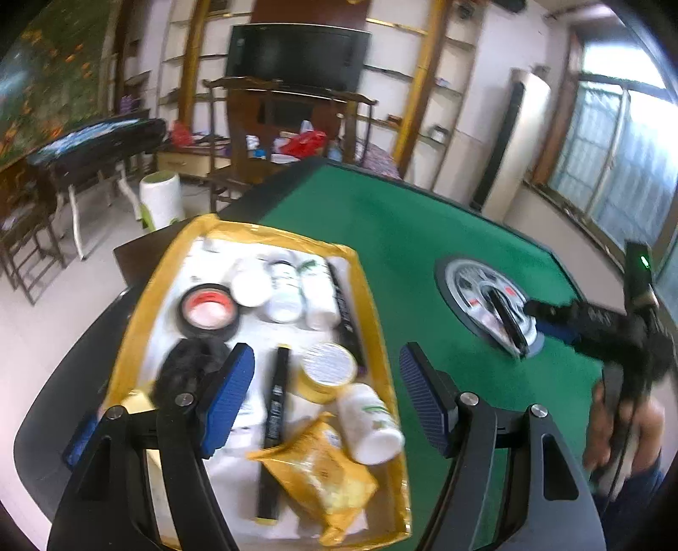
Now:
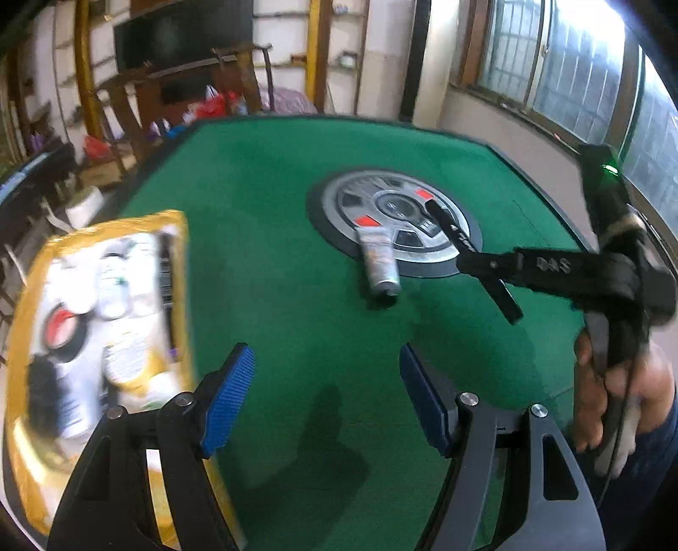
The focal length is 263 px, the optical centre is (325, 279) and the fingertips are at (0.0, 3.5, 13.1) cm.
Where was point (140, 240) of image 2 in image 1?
[318, 262]
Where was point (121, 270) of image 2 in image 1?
[298, 281]
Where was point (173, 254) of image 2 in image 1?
[345, 285]
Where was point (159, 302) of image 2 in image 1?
[336, 323]
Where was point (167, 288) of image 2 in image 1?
[344, 313]
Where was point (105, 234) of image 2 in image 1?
[271, 239]
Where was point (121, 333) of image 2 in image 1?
[296, 339]
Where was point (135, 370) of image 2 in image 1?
[338, 378]
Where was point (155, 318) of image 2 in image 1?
[327, 335]
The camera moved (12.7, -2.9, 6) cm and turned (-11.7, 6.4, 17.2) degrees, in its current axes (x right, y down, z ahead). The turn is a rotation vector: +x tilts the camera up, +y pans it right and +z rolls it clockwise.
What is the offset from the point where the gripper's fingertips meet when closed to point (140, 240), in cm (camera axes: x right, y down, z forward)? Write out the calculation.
Match in image 1: (318, 262)
Lens distortion: too large to triangulate
Depth by eye ≈ 21.0 cm
Right of the camera ≈ -18.3 cm
Down from the camera ≈ -3.8 cm
Offset = (right, down, depth) − fingertips = (-18.3, -3.8, 21.0) − (0.0, 3.5, 13.1) = (-18.3, -7.3, 7.9) cm
Would the fingertips close on that exact spot? no
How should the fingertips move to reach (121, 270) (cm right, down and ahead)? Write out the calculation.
Match in image 1: (298, 281)
Lens distortion: too large to triangulate
Depth by eye ≈ 18.5 cm
Right of the camera ≈ -18.5 cm
Down from the camera ≈ -0.9 cm
Offset = (right, down, depth) − fingertips = (-18.5, -0.9, 18.5) − (0.0, 3.5, 13.1) = (-18.5, -4.4, 5.4) cm
Would the fingertips close on that exact spot? no
